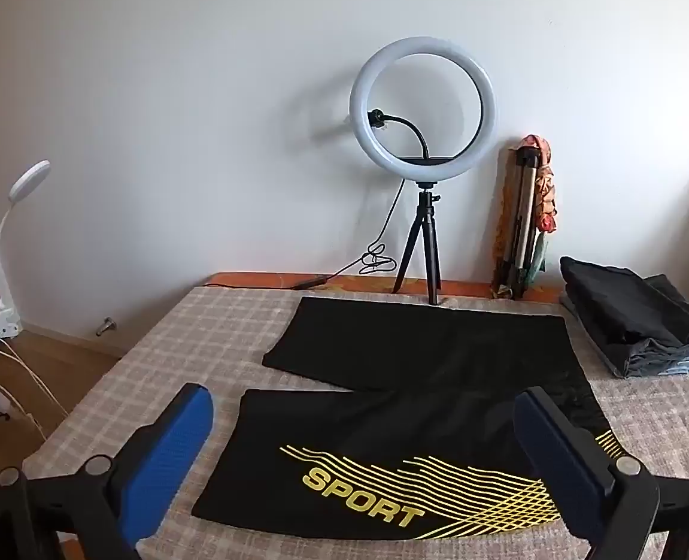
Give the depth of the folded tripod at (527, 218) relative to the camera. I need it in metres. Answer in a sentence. In this image, the depth of the folded tripod at (527, 218) is roughly 0.695 meters.
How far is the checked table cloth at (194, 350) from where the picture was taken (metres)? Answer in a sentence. Relative to the camera, the checked table cloth at (194, 350) sits at a depth of 0.633 meters.
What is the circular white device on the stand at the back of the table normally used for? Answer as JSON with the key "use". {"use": "lighting a subject for photos or video"}
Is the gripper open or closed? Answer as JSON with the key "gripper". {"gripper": "open"}
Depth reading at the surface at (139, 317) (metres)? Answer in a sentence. The range from the camera to the surface at (139, 317) is 1.116 meters.
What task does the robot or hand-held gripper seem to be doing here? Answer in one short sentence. It seems to be folding a pair of black shorts laid out on the table.
